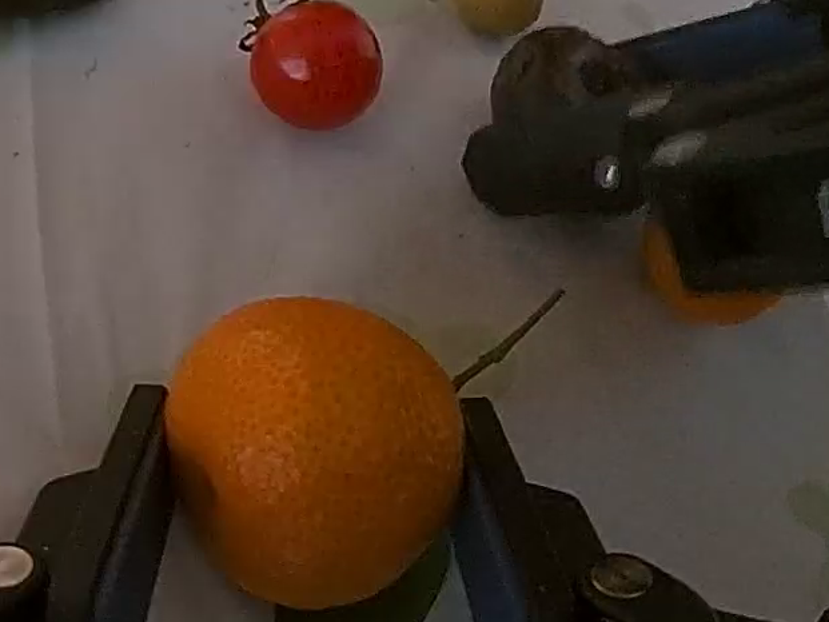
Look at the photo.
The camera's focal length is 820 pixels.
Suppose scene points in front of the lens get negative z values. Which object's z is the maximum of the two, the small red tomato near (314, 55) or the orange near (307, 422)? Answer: the orange
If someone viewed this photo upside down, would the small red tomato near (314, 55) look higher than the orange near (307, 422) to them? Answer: no
